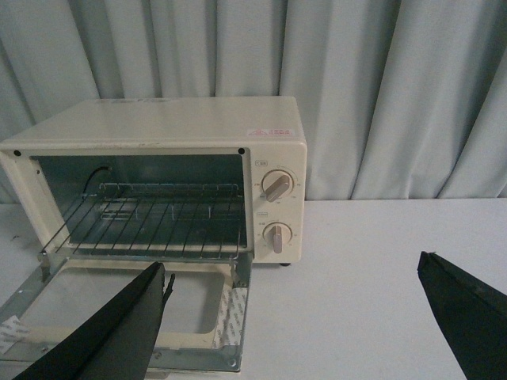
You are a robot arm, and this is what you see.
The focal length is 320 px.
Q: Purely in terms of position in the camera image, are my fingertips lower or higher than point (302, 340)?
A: Higher.
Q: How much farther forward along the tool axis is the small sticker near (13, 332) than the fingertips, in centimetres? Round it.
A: 15 centimetres.
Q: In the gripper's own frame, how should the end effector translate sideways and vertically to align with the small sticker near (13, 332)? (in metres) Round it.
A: Left: 0.28 metres, down: 0.24 metres.
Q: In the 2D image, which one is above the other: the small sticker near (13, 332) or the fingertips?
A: The fingertips.
